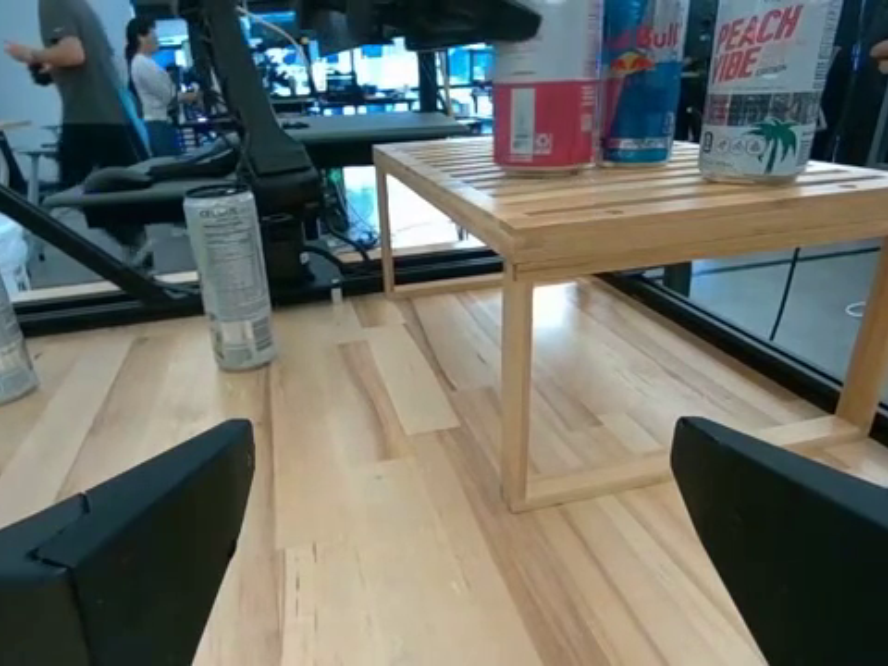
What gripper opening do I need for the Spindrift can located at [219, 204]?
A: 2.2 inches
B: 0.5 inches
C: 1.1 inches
A
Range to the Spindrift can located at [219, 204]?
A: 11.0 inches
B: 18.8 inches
B
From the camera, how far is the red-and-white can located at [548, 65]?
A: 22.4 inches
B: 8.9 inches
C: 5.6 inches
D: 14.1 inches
D
